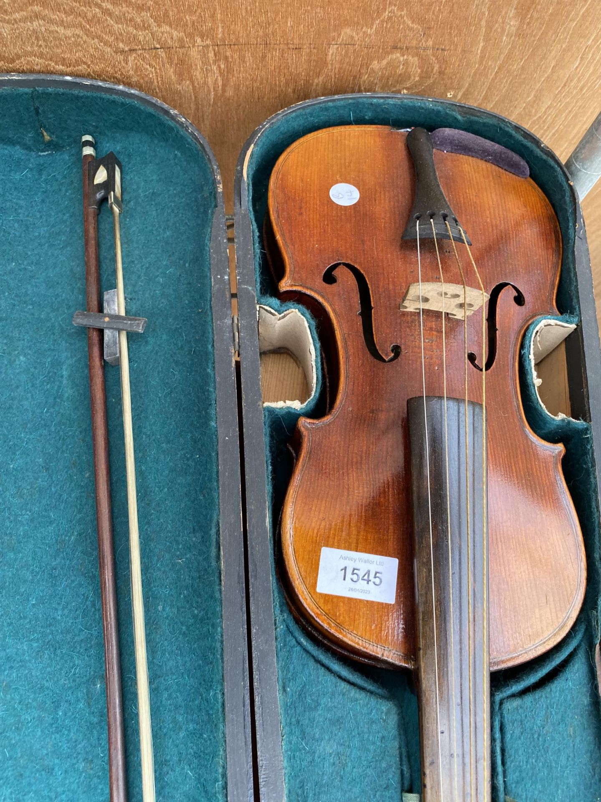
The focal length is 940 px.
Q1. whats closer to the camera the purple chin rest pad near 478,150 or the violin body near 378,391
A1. The violin body

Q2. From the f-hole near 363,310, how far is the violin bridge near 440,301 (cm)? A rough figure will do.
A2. 5 centimeters

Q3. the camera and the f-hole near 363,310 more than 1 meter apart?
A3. No

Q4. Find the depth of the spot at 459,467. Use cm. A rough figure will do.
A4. 51 centimeters

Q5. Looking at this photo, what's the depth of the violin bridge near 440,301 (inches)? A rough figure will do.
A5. 22 inches

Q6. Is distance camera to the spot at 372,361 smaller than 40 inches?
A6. Yes

